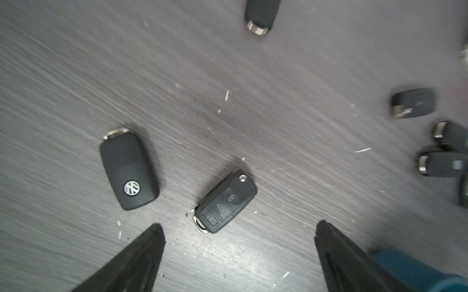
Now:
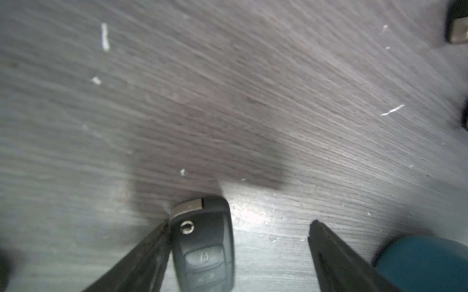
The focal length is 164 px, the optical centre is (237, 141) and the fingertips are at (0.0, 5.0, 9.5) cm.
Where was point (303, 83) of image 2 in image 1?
[307, 126]
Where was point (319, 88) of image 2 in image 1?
[317, 130]
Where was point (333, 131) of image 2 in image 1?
[324, 155]
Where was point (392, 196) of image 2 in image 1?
[369, 211]
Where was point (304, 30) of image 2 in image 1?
[308, 102]
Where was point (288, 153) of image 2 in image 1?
[298, 162]
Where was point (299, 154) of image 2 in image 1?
[304, 164]
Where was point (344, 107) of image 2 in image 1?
[331, 143]
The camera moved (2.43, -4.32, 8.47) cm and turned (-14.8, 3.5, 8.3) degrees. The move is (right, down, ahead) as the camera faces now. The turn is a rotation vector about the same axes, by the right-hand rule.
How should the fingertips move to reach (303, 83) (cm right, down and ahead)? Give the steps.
In image 1: (307, 126)
Lens distortion: small, but non-square pixels can throw off triangulation
Depth by eye: about 9.7 cm
Right of the camera: about 3.9 cm
Down from the camera: about -3.2 cm
From the fingertips = (right, down, depth) - fingertips = (3.9, -3.2, 9.7) - (0.0, 5.0, 9.5) = (3.9, -8.2, 0.2) cm
Would the fingertips close on that exact spot? no
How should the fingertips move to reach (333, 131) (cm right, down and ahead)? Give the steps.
In image 1: (324, 155)
Lens distortion: small, but non-square pixels can throw off triangulation
Depth by eye: about 11.1 cm
Right of the camera = (x - centre x) * depth / focal length = (333 - 237) * 11.1 / 164 = 6.5 cm
Down from the camera = (y - centre y) * depth / focal length = (131 - 141) * 11.1 / 164 = -0.7 cm
From the fingertips = (right, down, depth) - fingertips = (6.5, -0.7, 11.1) - (0.0, 5.0, 9.5) = (6.5, -5.7, 1.6) cm
Would the fingertips close on that exact spot? no
